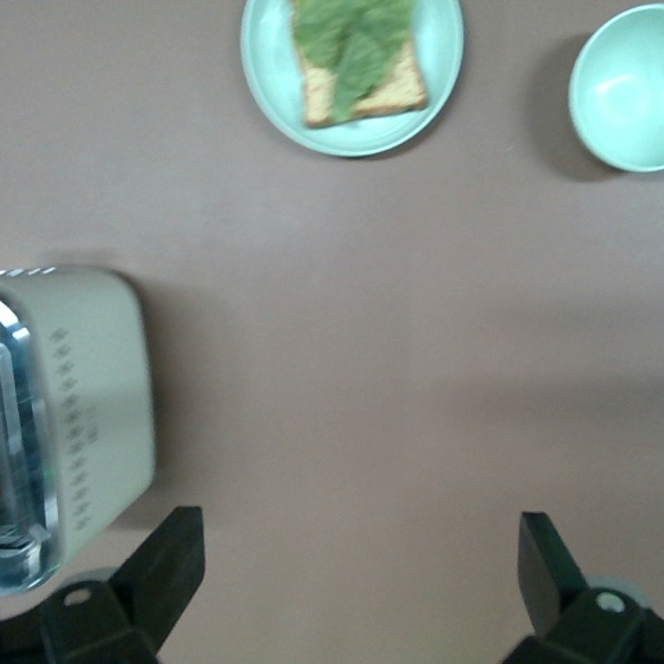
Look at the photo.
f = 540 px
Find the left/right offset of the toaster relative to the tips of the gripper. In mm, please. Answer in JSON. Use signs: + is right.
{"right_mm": -252}
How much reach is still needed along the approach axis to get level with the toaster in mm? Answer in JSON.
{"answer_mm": 238}
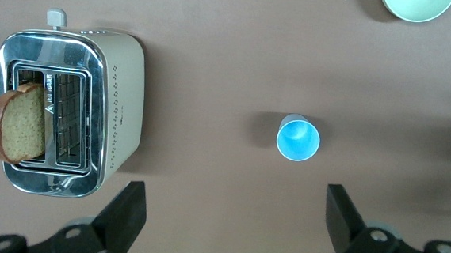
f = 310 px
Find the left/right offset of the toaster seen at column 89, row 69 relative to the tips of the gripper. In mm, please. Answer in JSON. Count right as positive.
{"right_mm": -225}
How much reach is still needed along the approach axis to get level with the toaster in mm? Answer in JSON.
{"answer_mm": 271}
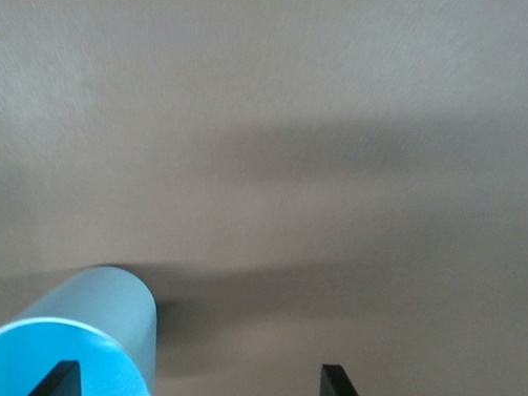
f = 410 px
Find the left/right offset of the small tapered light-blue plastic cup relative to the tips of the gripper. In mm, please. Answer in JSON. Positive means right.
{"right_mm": -42}
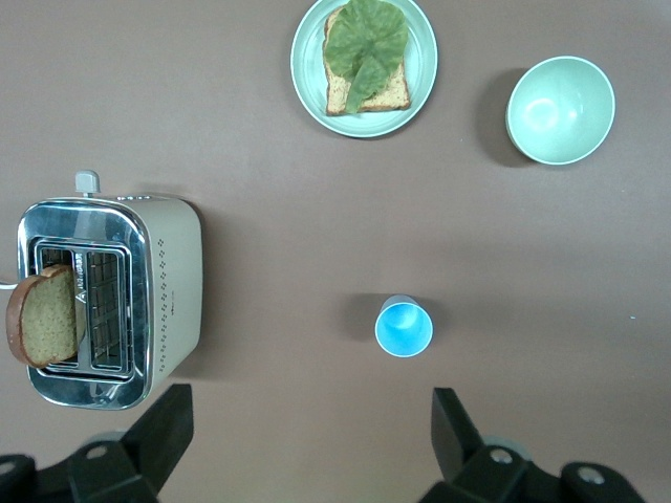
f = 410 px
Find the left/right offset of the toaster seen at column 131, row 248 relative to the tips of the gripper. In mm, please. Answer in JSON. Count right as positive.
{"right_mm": -219}
